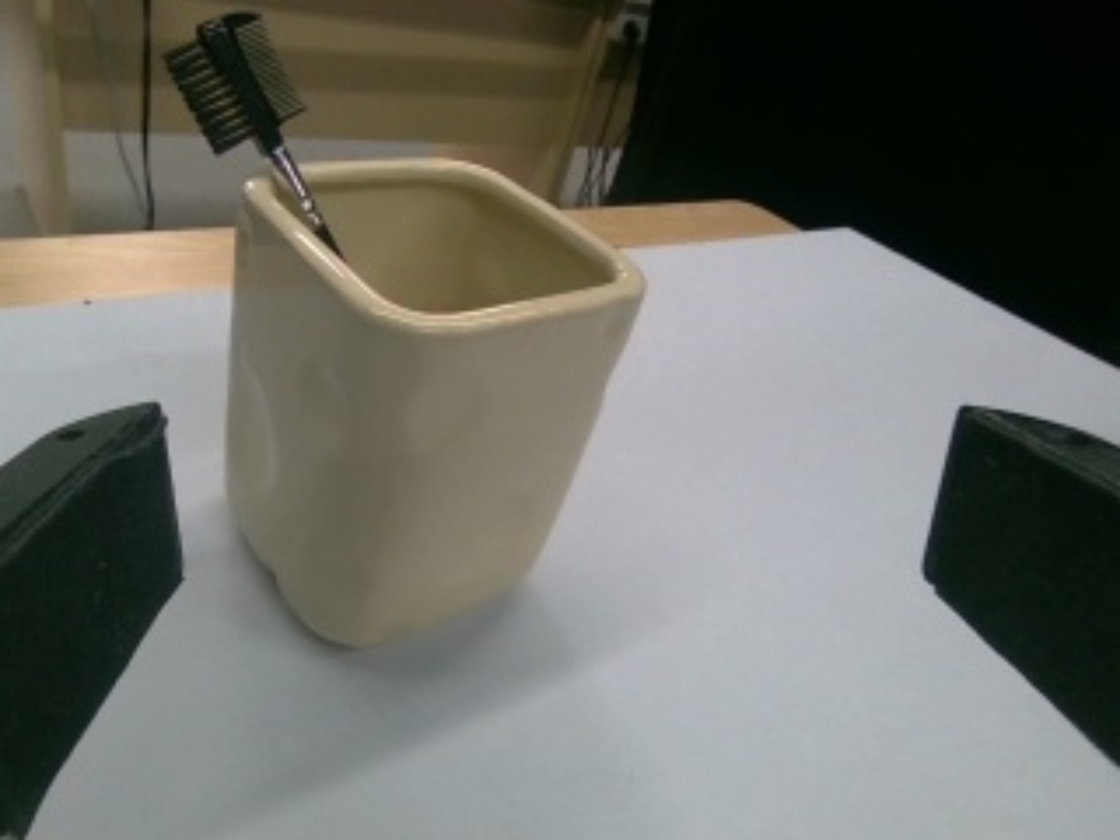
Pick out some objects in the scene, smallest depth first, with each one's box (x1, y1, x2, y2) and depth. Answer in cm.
- beige ceramic cup: [228, 161, 644, 648], 15.5 cm
- black eyebrow comb brush: [164, 10, 343, 256], 16.5 cm

